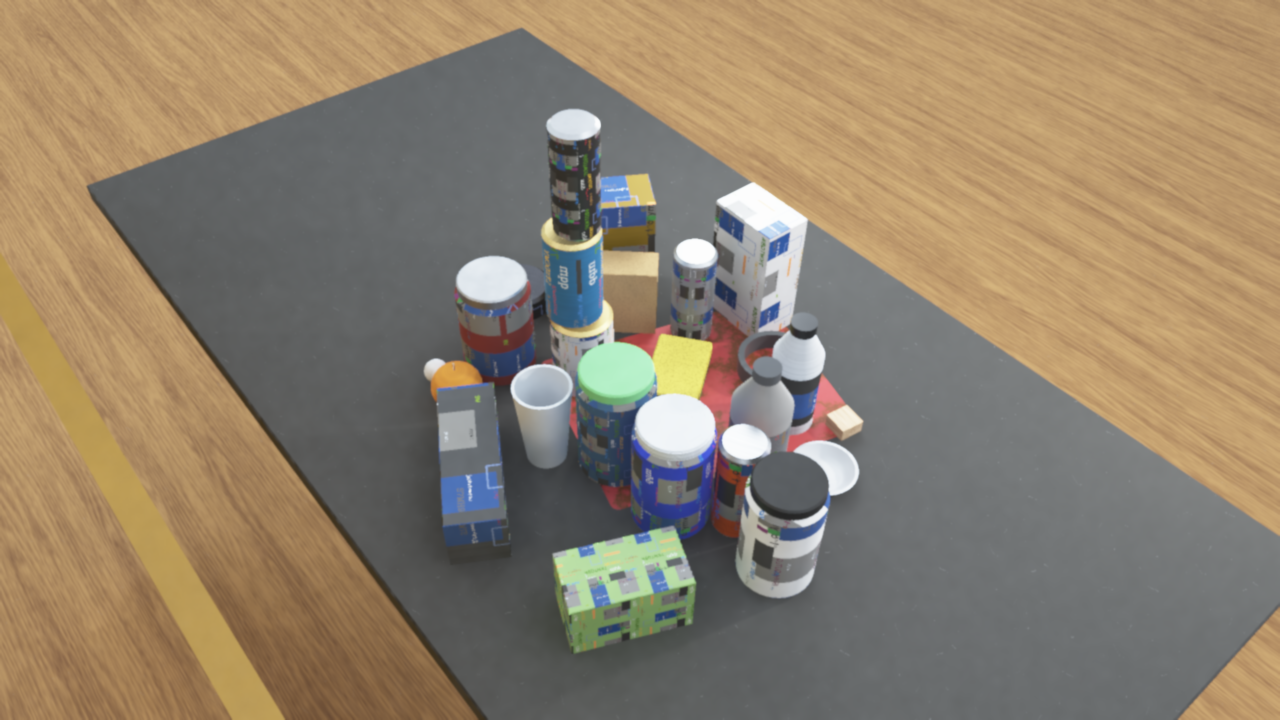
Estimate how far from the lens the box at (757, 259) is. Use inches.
Approx. 49.6 inches
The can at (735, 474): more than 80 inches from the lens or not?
No
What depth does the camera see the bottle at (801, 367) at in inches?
Approx. 45.6 inches
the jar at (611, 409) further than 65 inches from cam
No
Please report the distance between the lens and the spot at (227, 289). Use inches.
Approx. 55.3 inches
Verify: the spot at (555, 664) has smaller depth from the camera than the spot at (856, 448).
Yes
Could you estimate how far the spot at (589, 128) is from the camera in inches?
Approx. 40.5 inches
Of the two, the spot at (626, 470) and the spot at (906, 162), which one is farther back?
The spot at (906, 162)
